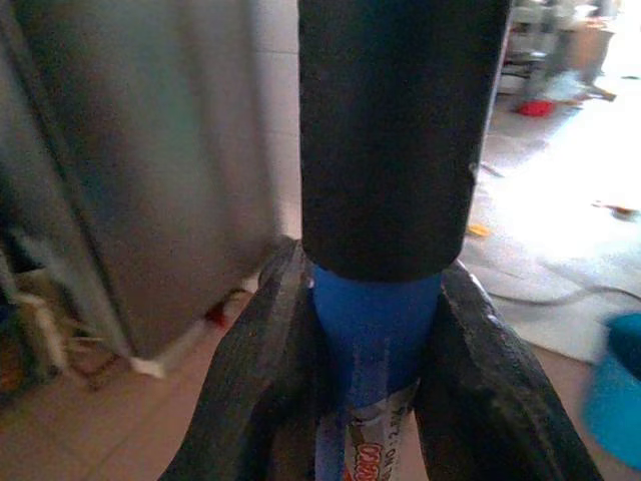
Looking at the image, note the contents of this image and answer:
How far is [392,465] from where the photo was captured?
8.6 cm

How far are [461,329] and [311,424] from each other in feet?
0.091

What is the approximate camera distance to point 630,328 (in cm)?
88.5

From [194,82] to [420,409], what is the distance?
970mm

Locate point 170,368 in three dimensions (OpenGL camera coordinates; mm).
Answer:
(-395, -348, -1064)

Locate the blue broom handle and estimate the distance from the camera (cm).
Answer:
(373, 332), 6.4 cm

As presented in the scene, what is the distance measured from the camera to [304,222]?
0.063m

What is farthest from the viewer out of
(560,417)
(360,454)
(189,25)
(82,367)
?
(82,367)

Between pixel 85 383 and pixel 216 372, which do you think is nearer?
pixel 216 372

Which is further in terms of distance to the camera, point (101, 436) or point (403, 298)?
point (101, 436)

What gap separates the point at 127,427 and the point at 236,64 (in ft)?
2.980

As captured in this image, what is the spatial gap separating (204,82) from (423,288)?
98.7 cm

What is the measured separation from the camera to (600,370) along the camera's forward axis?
0.878 metres

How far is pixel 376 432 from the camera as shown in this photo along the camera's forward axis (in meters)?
0.078

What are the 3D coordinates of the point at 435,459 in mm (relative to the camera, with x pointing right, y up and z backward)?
(20, -39, -71)

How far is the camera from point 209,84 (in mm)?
945

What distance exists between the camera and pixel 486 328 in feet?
0.207

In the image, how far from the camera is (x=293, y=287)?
0.227 ft
